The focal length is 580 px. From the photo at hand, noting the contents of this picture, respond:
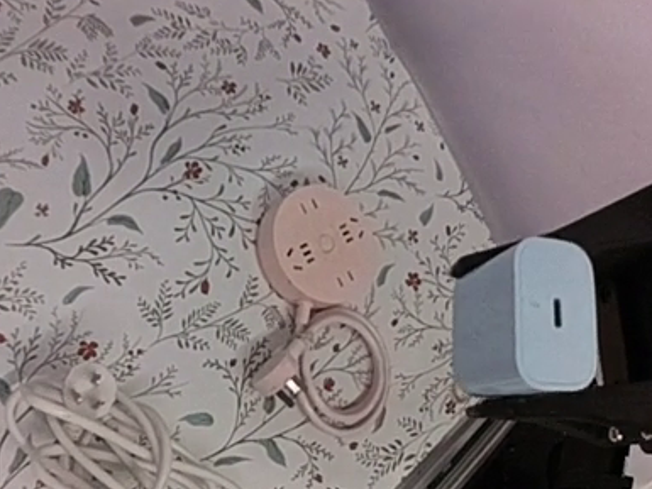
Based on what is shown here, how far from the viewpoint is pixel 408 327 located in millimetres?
535

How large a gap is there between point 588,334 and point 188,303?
322 mm

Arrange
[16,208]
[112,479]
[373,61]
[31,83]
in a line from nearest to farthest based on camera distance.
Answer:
1. [112,479]
2. [16,208]
3. [31,83]
4. [373,61]

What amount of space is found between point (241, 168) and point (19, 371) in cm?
23.9

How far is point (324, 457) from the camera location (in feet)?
1.465

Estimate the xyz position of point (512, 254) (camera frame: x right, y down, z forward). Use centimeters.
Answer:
(5.1, 0.2, 15.2)

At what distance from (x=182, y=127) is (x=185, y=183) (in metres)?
0.049

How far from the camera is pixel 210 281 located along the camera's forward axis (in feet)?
1.420

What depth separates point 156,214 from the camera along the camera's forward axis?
422 millimetres

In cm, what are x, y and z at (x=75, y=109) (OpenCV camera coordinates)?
(-19.0, -10.5, 40.4)

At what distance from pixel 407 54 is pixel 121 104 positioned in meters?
0.398

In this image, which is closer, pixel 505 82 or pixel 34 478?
pixel 34 478

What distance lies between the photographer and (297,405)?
1.460 feet

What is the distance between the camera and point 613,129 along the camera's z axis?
549 mm

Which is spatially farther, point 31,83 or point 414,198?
point 414,198

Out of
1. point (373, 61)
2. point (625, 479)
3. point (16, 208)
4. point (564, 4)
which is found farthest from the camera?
point (373, 61)

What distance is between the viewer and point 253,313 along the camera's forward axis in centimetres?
44.6

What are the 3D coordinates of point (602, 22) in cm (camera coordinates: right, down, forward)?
(27.4, -22.9, 51.1)

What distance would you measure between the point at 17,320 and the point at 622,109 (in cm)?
57.5

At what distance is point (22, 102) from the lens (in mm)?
380

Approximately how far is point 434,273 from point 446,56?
0.896ft

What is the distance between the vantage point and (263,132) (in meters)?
0.499

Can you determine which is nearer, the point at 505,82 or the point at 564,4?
the point at 564,4
